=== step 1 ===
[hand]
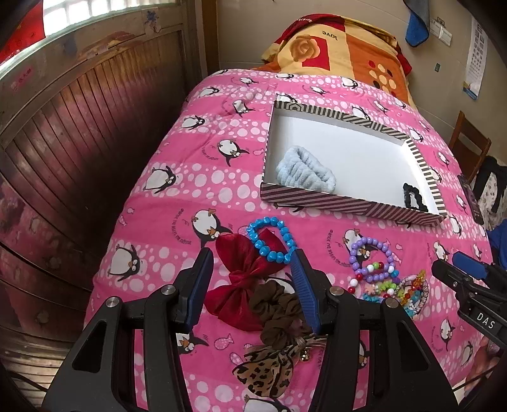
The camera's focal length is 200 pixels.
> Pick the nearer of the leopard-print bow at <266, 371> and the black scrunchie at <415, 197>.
The leopard-print bow
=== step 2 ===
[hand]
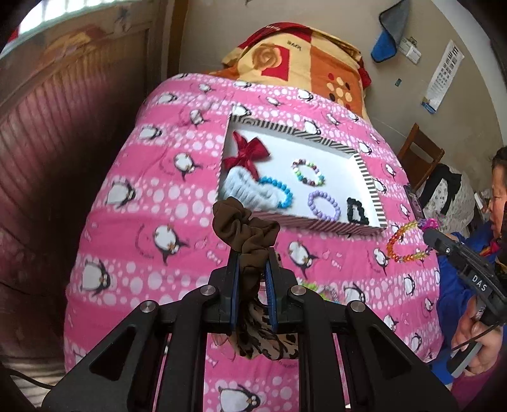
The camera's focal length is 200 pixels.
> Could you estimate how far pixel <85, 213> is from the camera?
~0.341 metres
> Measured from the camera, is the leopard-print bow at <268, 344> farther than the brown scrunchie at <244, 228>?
No
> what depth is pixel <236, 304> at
~0.075 metres
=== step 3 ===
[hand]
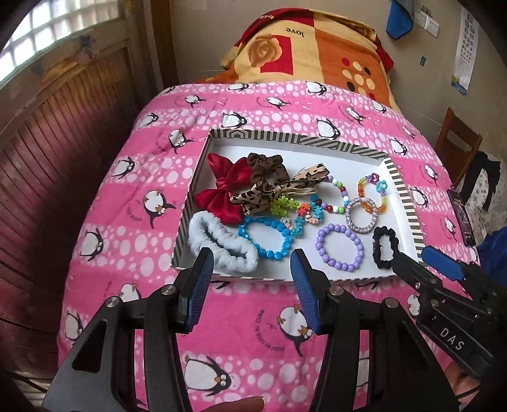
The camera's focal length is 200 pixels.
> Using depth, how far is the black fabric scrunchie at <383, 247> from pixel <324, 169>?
~0.142 metres
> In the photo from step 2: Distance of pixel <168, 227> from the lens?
~0.249 metres
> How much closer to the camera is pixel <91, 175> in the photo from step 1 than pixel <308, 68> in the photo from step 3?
0.132 metres
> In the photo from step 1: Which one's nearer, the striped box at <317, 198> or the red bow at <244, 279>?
The red bow
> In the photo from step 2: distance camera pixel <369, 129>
~0.568 metres
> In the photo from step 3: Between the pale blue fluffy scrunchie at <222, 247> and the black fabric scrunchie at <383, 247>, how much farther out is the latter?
~0.040 metres
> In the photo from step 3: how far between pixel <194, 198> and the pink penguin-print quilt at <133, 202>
~0.102 metres
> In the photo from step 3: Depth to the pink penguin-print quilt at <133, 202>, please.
~0.248 metres
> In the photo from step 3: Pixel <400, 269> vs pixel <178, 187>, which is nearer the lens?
Pixel <400, 269>
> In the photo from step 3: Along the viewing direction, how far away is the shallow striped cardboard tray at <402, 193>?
~0.251 metres
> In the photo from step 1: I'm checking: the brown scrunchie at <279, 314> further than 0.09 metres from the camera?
Yes
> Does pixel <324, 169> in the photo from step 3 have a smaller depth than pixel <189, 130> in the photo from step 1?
Yes
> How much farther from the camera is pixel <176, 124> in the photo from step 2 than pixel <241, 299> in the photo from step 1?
0.178 metres
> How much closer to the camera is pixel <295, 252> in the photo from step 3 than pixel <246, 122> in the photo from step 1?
0.236 metres
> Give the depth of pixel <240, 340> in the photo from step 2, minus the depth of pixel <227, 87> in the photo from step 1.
-0.318 metres
